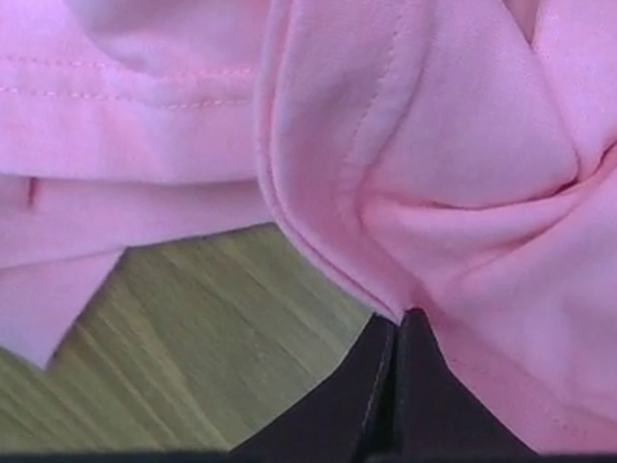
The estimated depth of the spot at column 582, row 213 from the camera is 138 mm.
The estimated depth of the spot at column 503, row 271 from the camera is 148 mm.
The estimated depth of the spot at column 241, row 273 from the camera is 185 mm.
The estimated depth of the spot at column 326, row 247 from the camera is 142 mm.
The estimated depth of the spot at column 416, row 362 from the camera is 112 mm.
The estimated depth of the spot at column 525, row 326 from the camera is 157 mm.
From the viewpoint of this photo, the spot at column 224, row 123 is 154 mm away.
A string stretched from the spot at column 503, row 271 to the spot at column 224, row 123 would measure 64 mm.
